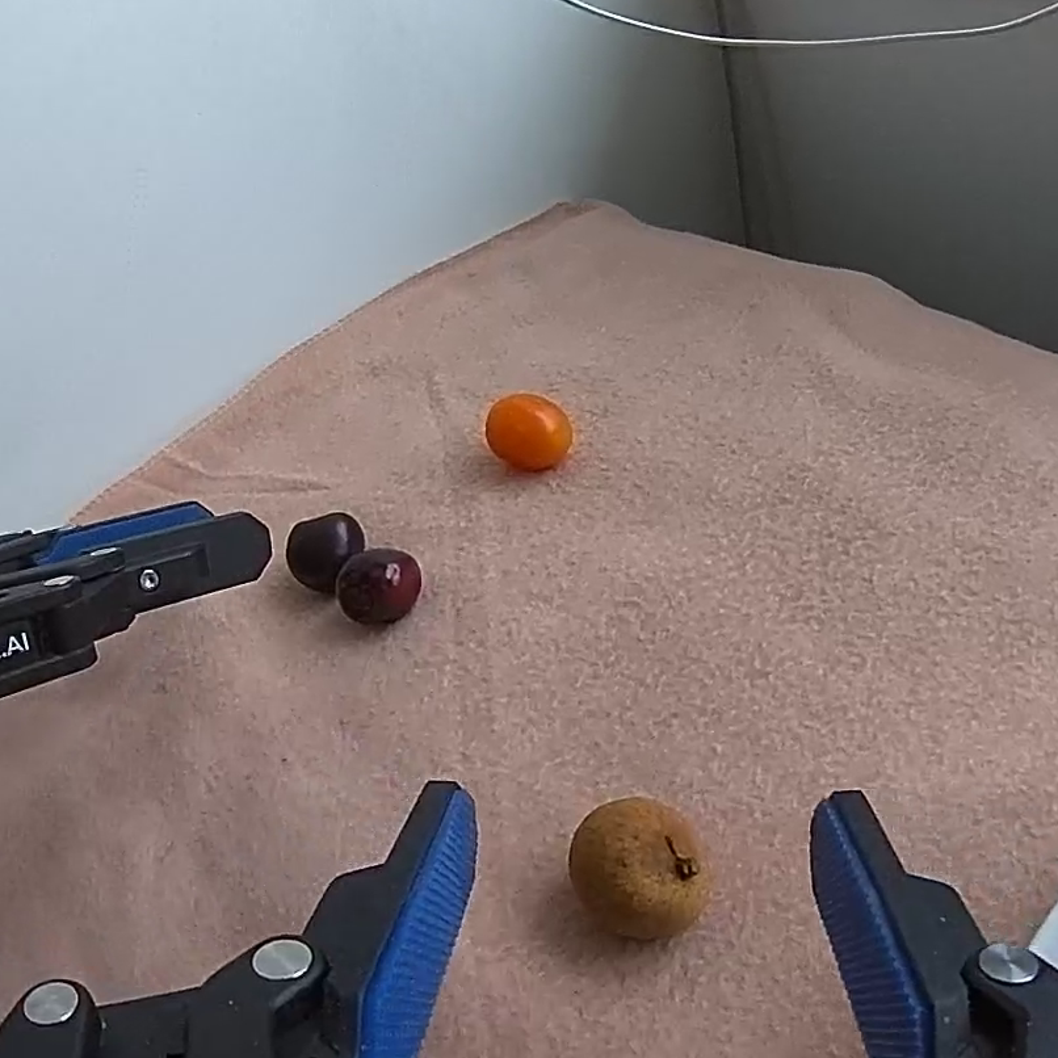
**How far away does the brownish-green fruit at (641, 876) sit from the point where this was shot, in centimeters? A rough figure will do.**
Approximately 15 centimeters.

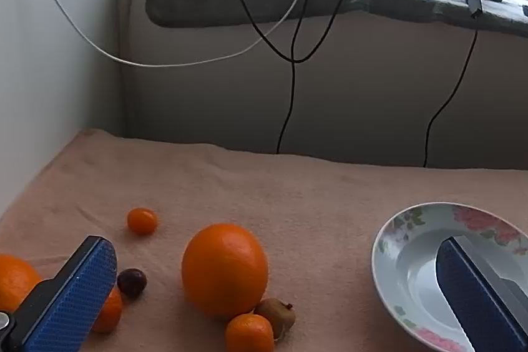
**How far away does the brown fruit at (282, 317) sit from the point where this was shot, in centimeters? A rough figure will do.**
Approximately 25 centimeters.

